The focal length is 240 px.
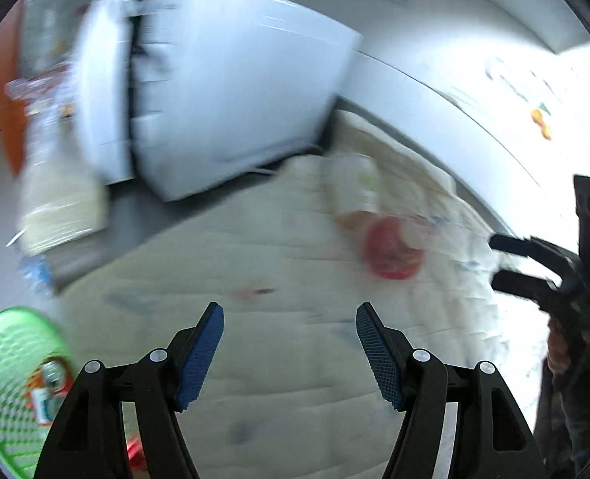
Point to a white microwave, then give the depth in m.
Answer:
(224,95), 0.202 m

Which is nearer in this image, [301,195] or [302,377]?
[302,377]

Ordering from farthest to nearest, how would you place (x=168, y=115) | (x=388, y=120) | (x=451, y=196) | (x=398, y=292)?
(x=388, y=120), (x=451, y=196), (x=398, y=292), (x=168, y=115)

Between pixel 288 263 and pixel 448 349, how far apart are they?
0.24 meters

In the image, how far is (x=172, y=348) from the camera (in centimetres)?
7.5

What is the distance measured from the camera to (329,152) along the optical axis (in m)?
0.45

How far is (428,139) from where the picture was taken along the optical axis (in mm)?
374

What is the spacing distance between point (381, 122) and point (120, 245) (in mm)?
455

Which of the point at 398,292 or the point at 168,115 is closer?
the point at 168,115

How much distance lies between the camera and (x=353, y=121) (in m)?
0.35

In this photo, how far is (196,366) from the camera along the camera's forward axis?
7.4cm

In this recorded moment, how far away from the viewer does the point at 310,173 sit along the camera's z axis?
0.36 meters

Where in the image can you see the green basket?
(13, 388)

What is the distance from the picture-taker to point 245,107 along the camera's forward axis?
23.6 cm

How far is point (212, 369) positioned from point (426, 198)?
406 millimetres

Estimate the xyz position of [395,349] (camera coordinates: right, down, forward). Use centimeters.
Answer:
(3.6, 3.9, 7.5)

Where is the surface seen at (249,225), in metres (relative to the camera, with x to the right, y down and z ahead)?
(-0.052, -0.017, 0.278)

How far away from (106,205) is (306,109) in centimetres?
30.2

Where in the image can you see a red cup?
[394,249]

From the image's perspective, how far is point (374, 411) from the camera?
0.18 metres
